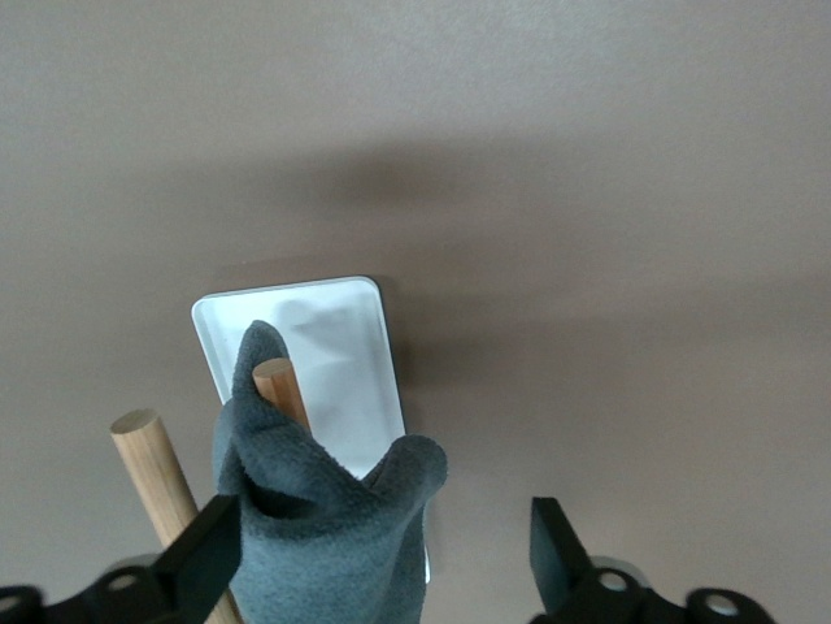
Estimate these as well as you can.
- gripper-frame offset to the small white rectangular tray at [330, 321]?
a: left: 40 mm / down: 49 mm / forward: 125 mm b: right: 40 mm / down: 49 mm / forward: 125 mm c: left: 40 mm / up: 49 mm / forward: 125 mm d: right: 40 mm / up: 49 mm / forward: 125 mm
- c
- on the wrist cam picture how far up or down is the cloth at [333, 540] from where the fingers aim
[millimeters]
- Down: 3 mm.
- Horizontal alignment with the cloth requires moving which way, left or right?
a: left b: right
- a
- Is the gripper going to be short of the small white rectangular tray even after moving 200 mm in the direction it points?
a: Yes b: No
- b
